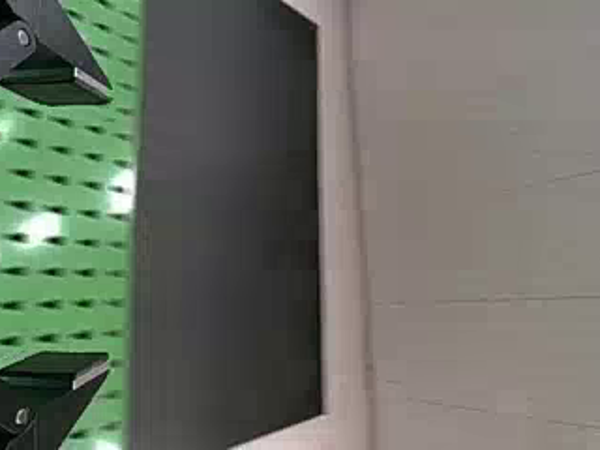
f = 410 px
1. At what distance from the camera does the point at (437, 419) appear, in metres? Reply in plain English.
Estimated at 1.166 m.
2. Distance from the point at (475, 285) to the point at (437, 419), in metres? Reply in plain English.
The distance is about 0.404 m.
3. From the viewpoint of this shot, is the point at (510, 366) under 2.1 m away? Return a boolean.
true
